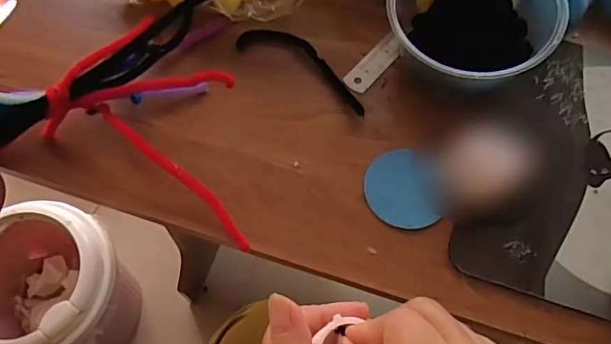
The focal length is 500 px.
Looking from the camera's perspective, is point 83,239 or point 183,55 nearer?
point 183,55

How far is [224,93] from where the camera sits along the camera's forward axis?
14.67 inches

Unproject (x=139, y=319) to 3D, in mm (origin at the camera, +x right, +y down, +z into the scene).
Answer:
(-329, 292, 988)

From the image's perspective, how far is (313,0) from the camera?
0.41 m

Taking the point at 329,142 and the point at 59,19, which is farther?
the point at 59,19

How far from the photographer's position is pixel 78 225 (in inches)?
29.56

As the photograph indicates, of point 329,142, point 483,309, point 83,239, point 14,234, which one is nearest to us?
point 483,309

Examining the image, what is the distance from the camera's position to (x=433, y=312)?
23.1 cm

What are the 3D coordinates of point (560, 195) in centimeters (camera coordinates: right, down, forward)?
(17.2, 1.6, 33.7)

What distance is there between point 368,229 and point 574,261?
13.3 cm

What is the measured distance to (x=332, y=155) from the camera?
353 mm

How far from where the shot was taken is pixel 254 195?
33.7 cm

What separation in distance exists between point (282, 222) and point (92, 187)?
5.27 inches

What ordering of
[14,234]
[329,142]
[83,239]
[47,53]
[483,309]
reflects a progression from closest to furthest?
[483,309]
[329,142]
[47,53]
[83,239]
[14,234]

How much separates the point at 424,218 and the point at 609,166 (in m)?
0.14

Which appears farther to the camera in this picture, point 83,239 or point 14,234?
point 14,234

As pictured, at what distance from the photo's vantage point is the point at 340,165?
1.148 ft

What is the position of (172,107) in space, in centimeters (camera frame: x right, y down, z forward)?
(-9.9, -4.8, 37.0)

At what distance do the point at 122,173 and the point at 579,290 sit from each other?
1.017 feet

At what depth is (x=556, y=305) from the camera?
30.8 centimetres

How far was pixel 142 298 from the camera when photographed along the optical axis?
3.287 feet

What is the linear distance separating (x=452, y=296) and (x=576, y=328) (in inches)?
2.94

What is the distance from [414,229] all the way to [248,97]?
15.3cm
